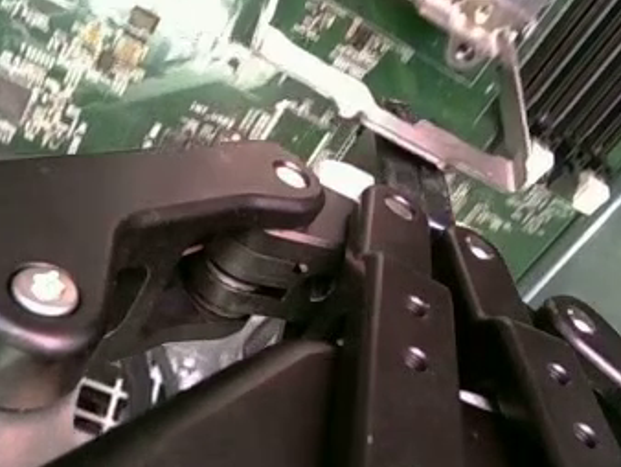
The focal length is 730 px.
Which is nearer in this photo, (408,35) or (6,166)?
(6,166)

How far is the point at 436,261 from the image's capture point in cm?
12.5

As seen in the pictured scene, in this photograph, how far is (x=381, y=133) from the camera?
0.156 m

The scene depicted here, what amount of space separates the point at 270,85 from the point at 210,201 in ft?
0.346

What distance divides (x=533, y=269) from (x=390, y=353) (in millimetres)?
165

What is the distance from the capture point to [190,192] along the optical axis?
0.324ft

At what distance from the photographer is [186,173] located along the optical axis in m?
0.102

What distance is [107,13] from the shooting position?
0.187 m

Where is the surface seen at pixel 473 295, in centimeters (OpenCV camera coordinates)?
(2.5, 0.9, 11.2)

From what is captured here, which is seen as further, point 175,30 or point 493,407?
point 175,30

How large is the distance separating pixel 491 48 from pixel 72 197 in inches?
5.37

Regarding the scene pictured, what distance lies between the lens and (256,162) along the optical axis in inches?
4.44

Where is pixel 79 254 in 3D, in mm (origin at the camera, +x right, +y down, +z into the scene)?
(-24, 2, 78)

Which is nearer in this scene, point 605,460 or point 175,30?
point 605,460

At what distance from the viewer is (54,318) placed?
0.070 m

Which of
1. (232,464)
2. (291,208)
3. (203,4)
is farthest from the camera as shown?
(203,4)

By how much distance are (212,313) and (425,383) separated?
4.2 centimetres

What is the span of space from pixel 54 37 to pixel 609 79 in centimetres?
14.9

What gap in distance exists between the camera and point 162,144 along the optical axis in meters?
0.208

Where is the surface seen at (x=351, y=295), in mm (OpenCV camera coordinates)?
(6, 8, 99)

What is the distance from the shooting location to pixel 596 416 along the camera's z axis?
0.088m

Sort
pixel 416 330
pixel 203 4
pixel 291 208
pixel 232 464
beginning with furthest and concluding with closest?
pixel 203 4 > pixel 291 208 > pixel 416 330 > pixel 232 464

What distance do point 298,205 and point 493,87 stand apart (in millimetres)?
107
